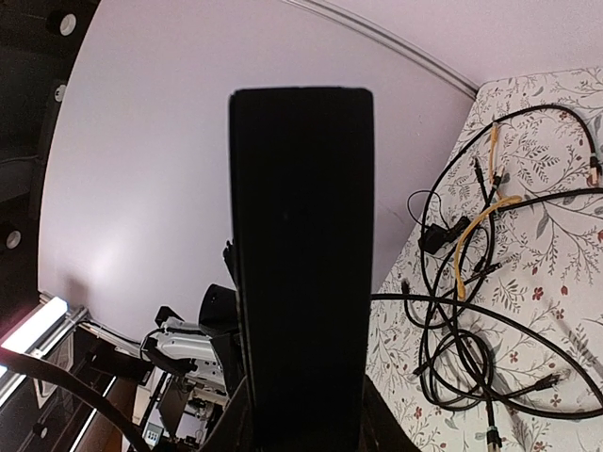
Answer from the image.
<question>Does the gap between the lens and the spot at pixel column 150, row 55 exceed 20 in?</question>
<answer>Yes</answer>
<question>Say which is nearer to the lens: the spot at pixel column 115, row 298 or the spot at pixel column 456, row 401.</question>
<answer>The spot at pixel column 456, row 401, I think.</answer>
<question>Could you check if the spot at pixel column 140, row 393 is closer to the camera than 70 in?</question>
<answer>No</answer>
